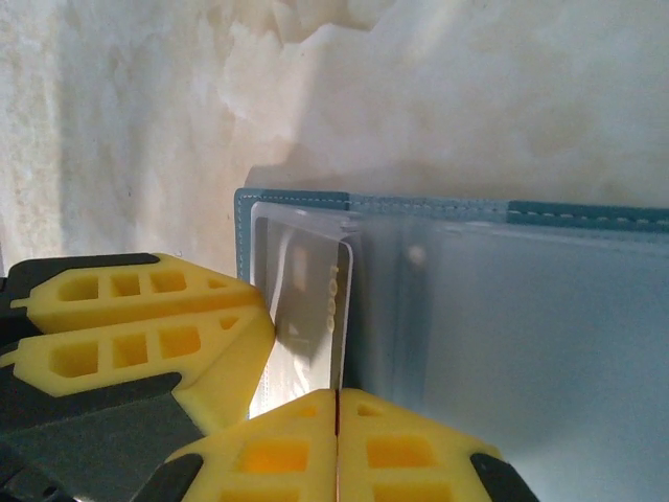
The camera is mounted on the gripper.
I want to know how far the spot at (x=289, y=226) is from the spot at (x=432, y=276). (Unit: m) 0.048 metres
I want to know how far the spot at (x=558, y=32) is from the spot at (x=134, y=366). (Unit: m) 0.116 metres
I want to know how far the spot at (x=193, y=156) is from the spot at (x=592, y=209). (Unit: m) 0.149 metres
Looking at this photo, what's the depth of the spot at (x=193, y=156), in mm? 174 millimetres
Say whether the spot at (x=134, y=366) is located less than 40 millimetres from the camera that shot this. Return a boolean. false
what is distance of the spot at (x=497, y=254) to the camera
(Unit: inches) 3.5 inches
